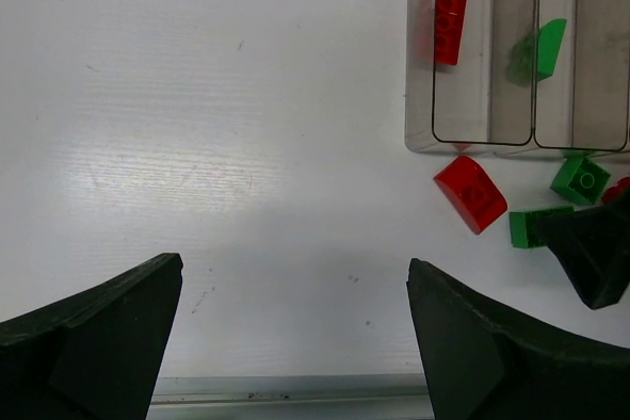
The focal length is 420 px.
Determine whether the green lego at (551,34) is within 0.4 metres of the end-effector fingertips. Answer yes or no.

yes

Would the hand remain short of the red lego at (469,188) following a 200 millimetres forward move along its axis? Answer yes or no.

no

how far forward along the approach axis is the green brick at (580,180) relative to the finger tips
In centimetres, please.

That'd be 17.0 centimetres.

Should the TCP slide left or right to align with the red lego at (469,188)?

Right, that's it.

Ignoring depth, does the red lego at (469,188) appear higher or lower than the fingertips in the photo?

The red lego at (469,188) is higher in the photo.

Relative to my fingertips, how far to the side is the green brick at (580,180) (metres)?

My estimate is 0.236 metres right.

